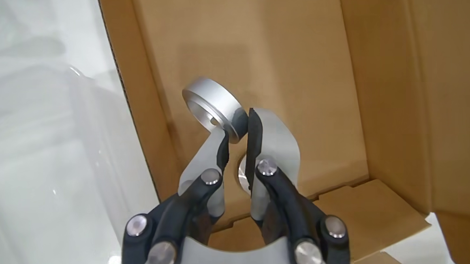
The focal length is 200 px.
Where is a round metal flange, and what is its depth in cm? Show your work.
Location: (213, 106)
Opposite edges: (191, 84), (243, 136)
Span in pixels = sqrt((243 - 191)^2 + (136 - 84)^2) = 74 px
Real span: about 4.4 cm
Distance from the camera = focal length * real span / span in pixels = 200 * 4.4 / 74 = 11.9 cm
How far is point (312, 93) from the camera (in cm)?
19.7
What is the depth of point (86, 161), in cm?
17.4
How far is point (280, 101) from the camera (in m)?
0.193
